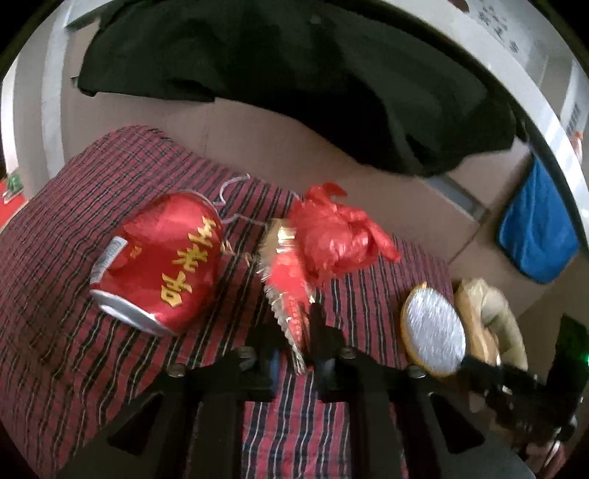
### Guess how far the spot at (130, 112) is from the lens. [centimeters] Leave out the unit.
25

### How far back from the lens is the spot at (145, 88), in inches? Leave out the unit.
8

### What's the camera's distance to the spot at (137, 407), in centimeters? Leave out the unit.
4

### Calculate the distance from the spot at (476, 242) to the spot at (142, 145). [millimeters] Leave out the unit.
536

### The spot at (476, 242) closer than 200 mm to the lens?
no

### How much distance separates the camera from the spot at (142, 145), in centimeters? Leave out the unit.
24

